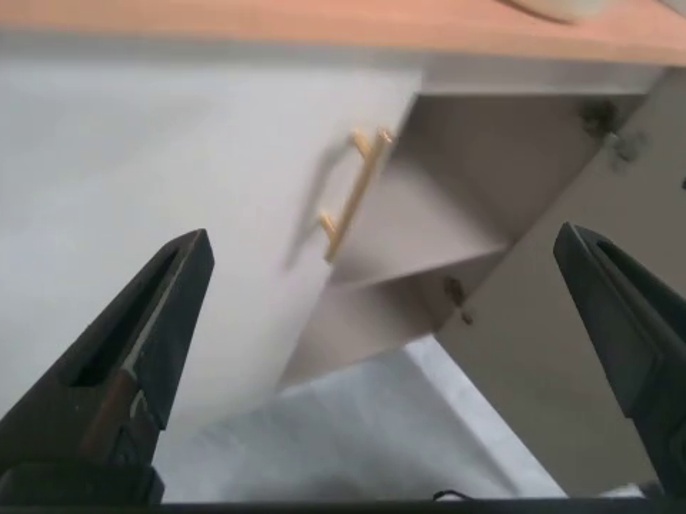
Between the point at 100,186 and the point at 299,37, the lens is nearest to the point at 299,37.
Between the point at 440,420 and the point at 152,246, the one that comes first in depth is the point at 152,246.
Measured point to point, the point at 270,346 and the point at 26,30 are 45.7 cm apart.
Looking through the camera, the point at 26,30 is about 18.6 cm away.
The depth of the point at 270,346 is 59.4 cm.
The distance between the lens and the point at 566,451 is 79.1 cm.
